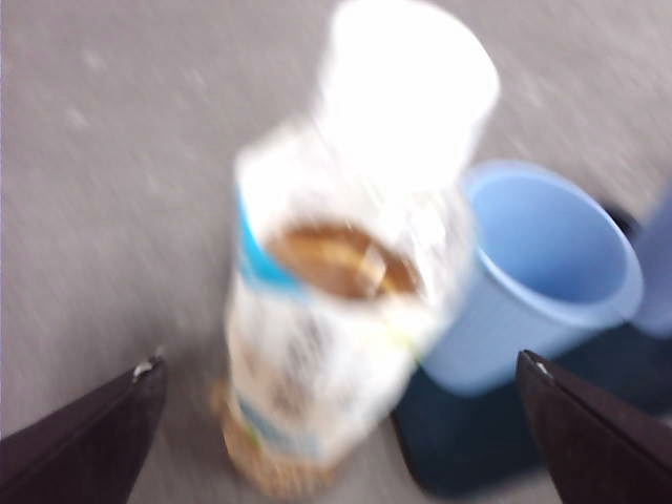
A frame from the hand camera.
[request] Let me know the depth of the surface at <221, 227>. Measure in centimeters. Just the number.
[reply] 32.5
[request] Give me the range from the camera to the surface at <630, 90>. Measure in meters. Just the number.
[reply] 0.580
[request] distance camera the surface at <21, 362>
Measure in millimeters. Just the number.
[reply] 247
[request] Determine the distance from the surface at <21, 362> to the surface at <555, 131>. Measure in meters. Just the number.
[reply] 0.487
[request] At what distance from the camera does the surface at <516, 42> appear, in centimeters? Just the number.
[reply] 59.4
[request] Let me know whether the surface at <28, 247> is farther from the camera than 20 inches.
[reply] no
